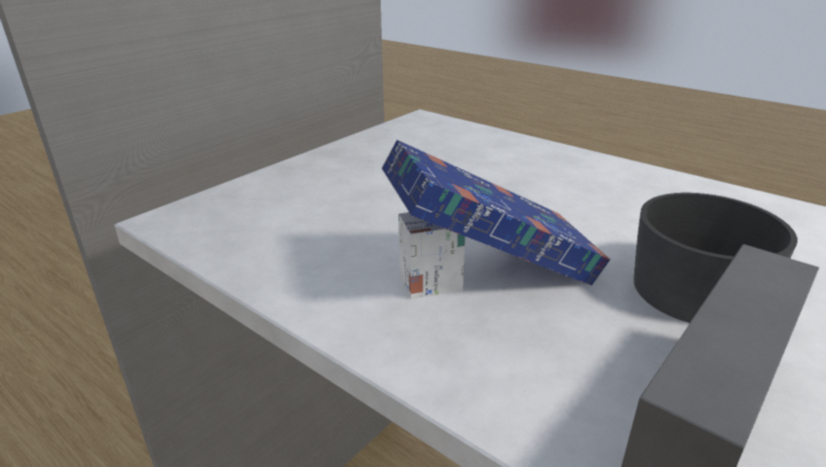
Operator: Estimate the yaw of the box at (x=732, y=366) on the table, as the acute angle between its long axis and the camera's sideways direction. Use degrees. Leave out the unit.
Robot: 50
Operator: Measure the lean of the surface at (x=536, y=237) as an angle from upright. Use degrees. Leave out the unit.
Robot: 0
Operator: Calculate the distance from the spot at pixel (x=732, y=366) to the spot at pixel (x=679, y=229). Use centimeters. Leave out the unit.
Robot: 29.5
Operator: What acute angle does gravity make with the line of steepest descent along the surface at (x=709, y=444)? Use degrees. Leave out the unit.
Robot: 0
